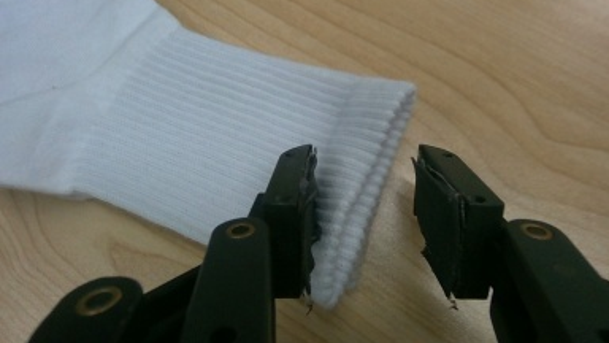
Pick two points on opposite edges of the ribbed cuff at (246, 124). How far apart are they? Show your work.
Real size ≈ 7.1 cm
Edges: (207, 240), (269, 58)
Size in the image = √((269 - 207)² + (240 - 58)²) = 192 px
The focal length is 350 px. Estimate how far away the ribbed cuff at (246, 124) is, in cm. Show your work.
Depth = focal length · real size / size in the image = 350 · 7.1 / 192 = 12.9 cm
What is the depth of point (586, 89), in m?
0.130
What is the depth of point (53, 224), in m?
0.124
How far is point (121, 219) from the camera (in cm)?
12.3
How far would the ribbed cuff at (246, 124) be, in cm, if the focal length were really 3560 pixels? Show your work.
Depth = focal length · real size / size in the image = 3560 · 7.1 / 192 = 131.6 cm
